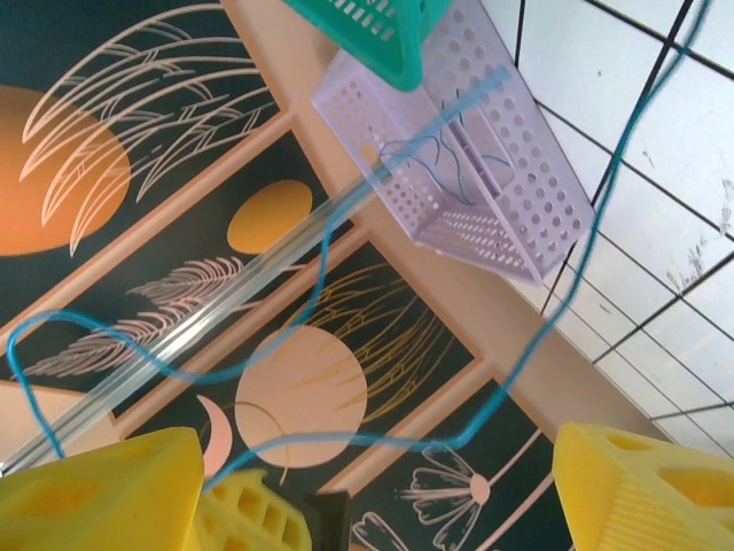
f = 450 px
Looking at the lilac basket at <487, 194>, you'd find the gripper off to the left in this shot.
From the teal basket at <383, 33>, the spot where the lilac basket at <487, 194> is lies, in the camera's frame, 8.1 centimeters to the right, 9.4 centimeters down and 5.3 centimeters forward.
